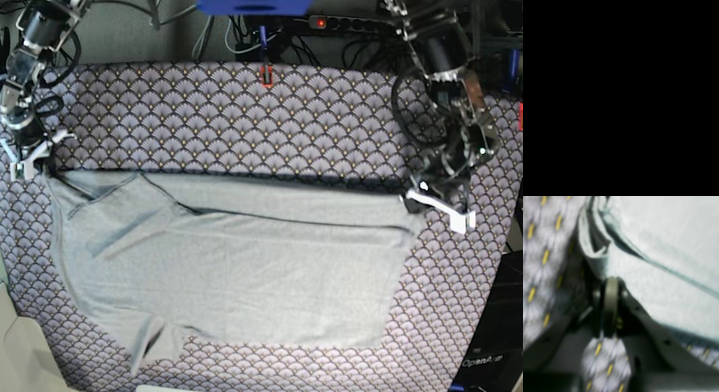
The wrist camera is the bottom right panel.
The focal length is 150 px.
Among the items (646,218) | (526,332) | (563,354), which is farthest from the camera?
(646,218)

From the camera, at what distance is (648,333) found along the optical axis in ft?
0.234

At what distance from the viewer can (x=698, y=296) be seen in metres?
0.226

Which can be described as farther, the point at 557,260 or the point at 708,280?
the point at 708,280

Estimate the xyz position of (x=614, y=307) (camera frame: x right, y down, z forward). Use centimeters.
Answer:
(-0.4, 0.9, 9.8)

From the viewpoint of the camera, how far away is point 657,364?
62mm

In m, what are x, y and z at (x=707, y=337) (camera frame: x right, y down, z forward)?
(0.123, 0.062, 0.223)

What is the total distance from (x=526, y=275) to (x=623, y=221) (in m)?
0.117

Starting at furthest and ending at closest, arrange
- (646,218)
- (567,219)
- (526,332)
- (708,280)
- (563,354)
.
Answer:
(708,280) > (646,218) > (567,219) > (526,332) > (563,354)

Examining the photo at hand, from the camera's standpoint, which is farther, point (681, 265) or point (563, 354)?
point (681, 265)

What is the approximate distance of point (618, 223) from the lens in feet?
0.533

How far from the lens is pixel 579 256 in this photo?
0.152 m

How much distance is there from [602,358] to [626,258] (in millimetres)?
114

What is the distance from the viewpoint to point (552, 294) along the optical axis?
0.137 metres

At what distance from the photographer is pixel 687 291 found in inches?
8.53

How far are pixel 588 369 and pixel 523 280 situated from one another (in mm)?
107

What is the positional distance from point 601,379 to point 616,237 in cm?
15.3

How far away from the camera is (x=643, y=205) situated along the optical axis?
0.606 feet

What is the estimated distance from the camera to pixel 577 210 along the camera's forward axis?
15.4cm

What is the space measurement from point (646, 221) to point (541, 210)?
11.8 centimetres

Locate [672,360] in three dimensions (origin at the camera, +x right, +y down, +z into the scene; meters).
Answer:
(0.019, 0.025, 0.057)

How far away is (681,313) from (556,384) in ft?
0.634

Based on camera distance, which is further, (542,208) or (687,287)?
(687,287)
